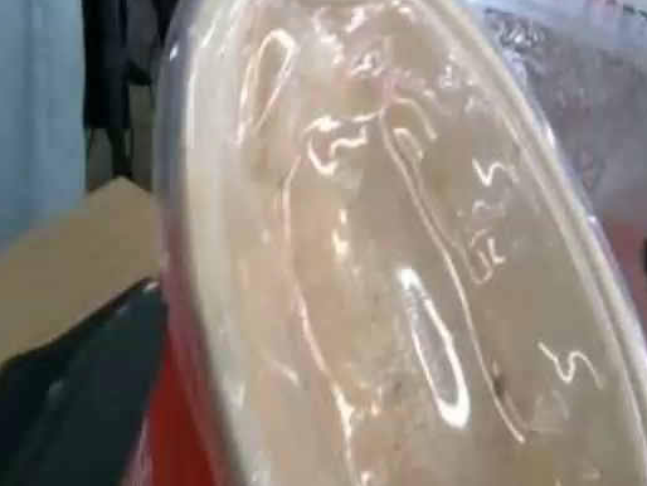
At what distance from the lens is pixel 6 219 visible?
87.4 centimetres

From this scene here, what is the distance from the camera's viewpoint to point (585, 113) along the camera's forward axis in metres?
0.35

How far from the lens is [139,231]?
23.84 inches

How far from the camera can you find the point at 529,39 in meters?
0.35

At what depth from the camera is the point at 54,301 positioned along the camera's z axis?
1.719 ft

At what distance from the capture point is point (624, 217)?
33.9 centimetres

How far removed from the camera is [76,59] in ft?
2.82

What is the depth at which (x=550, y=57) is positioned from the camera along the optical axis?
1.153 feet

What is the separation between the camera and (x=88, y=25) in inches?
36.69
